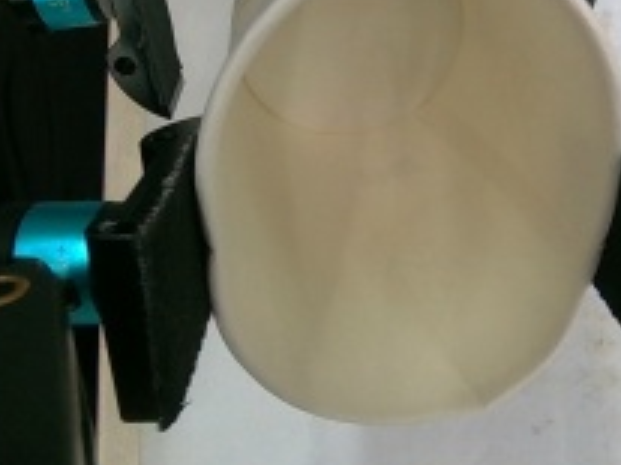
Comparing how far the point at (349, 208) and the point at (250, 430) are from the camera, the nearer is the point at (349, 208).
Measured from the camera, the point at (343, 442) is 0.201 m away.
Between the point at (526, 298) and the point at (76, 91), the one more in the foreground is the point at (526, 298).
The distance from the camera to the point at (559, 283) is 0.104 m.
The straight-line distance between the point at (394, 418) and the point at (343, 442) is 0.103 m.
